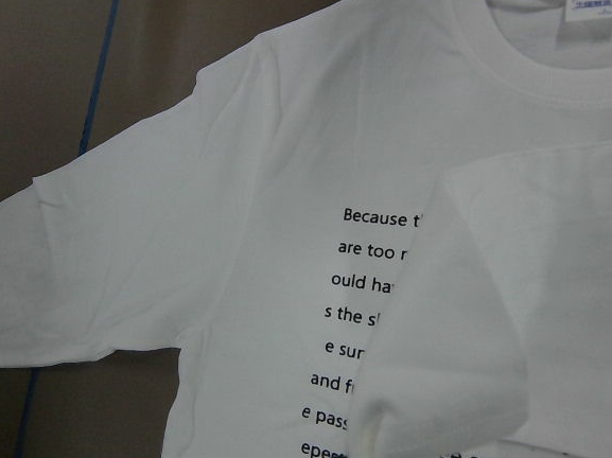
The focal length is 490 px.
The point at column 549, row 307 from the neck label at column 594, row 5, distance? Answer in centimetres. Tell me briefly.
=> I'd say 18.5cm.
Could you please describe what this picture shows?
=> A white T-shirt with black printed text lies on a brown surface, with part of its fabric folded over the words.
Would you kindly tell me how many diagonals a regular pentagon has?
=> A regular pentagon has five diagonals.
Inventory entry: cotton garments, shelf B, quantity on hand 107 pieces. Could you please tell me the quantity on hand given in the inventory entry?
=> 107 pieces
At what distance from the camera does the point at column 549, row 307 appear? Answer in centimetres. Tell me briefly.
=> Around 27.4cm.
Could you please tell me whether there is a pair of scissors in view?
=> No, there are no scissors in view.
Calculate the distance from the spot at column 251, row 323 to the spot at column 141, row 120. Answer in centimetres. Tell me briefly.
=> The distance is about 22.1cm.
